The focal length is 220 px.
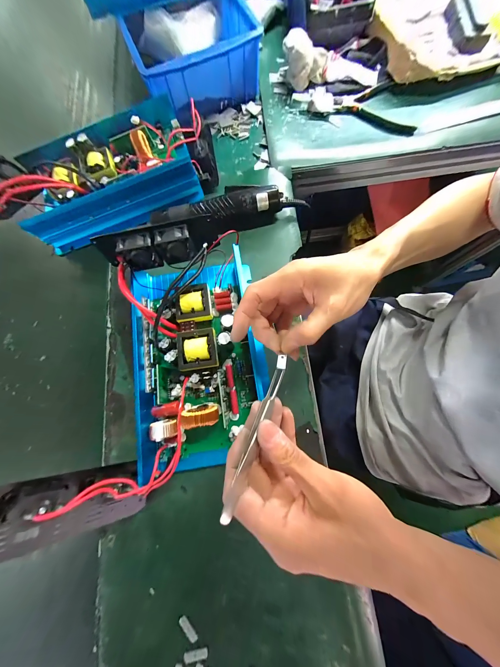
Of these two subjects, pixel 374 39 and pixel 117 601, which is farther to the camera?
pixel 374 39

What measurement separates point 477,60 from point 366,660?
87.4 centimetres

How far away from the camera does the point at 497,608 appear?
0.160 m

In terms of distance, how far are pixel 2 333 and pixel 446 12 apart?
92.0 centimetres

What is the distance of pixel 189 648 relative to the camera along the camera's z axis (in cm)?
23.4

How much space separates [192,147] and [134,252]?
222mm

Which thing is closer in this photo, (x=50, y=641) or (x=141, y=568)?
(x=141, y=568)

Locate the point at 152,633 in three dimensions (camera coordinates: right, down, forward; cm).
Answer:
(-10.6, 32.3, 23.5)

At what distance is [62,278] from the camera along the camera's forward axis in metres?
0.348

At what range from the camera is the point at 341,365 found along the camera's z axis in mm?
407

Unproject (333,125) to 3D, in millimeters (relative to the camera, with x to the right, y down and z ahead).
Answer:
(148, -369, 388)

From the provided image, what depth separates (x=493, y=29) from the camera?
1.208 feet

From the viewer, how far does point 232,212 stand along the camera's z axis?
1.055 feet

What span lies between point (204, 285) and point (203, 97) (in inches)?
13.62

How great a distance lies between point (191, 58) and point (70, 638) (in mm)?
955

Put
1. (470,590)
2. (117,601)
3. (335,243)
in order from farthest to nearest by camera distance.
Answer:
(335,243) > (117,601) > (470,590)

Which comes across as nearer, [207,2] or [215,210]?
[215,210]

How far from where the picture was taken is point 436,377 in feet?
0.936

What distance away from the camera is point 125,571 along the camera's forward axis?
24.5 cm

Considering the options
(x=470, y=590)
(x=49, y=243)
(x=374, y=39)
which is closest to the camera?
(x=470, y=590)

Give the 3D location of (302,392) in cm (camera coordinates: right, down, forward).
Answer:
(7.1, 8.0, 29.4)

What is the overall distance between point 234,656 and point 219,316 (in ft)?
1.232

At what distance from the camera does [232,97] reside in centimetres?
39.5
